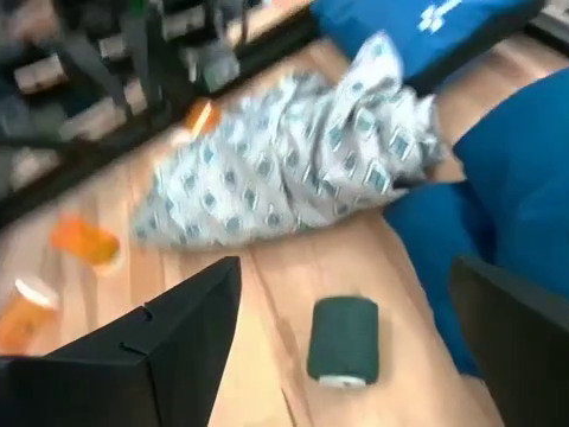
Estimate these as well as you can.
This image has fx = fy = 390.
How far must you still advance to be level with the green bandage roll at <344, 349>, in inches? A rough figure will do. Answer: 4 in
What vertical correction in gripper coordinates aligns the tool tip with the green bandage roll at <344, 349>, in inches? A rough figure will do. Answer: 4 in down
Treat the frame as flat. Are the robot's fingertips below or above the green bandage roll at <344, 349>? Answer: above
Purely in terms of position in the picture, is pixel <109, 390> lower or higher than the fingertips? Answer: lower
